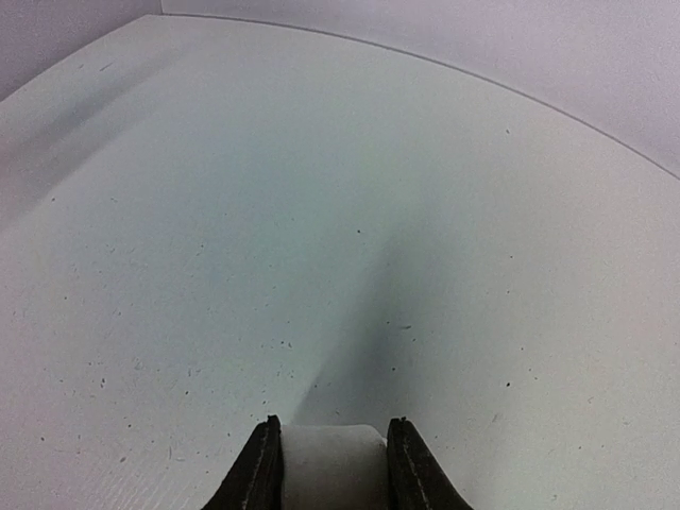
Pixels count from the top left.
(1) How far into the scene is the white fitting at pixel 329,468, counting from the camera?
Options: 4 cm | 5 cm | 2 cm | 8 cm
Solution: 8 cm
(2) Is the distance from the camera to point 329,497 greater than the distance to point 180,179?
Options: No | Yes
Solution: No
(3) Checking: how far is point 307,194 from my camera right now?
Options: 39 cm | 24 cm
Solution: 24 cm
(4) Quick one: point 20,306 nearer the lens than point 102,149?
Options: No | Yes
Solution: Yes
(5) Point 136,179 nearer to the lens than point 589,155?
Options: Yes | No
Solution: Yes
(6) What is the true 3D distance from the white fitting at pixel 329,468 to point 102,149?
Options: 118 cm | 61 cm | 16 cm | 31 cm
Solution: 31 cm
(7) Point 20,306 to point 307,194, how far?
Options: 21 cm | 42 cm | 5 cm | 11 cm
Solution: 21 cm
